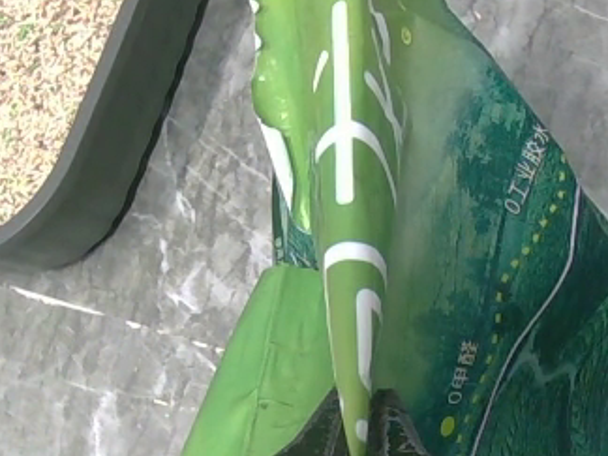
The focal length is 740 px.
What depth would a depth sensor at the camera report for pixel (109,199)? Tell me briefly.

37.2 cm or so.

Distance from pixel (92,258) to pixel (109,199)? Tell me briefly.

Approximately 3.6 cm.

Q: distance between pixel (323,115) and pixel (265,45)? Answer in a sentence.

I get 4.1 cm.

